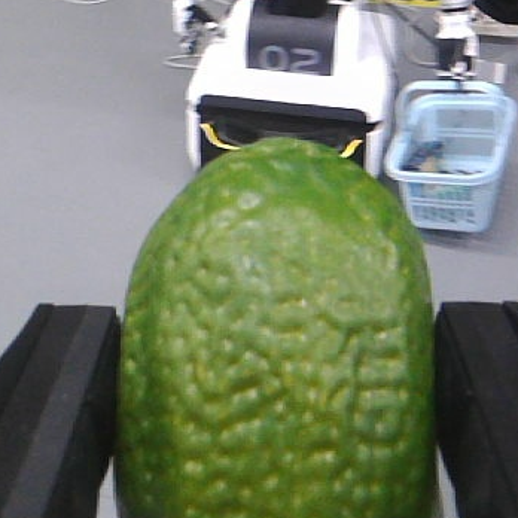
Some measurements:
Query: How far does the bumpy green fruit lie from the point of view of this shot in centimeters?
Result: 9.9
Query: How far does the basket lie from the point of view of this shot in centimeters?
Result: 159.8
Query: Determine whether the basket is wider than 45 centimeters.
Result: no
